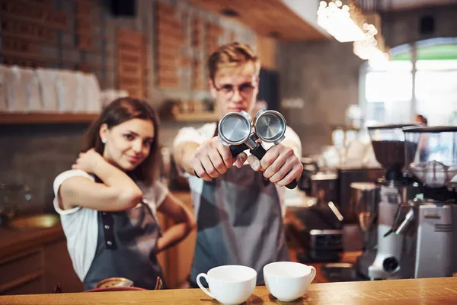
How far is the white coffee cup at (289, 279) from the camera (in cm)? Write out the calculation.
Edges: (263, 274), (316, 274)
Real size ≈ 13.3 cm
Size in the image = 316 - 263 = 53 px
Focal length ≈ 460 px
Distance = focal length × real size / size in the image = 460 × 13.3 / 53 = 115.4 cm
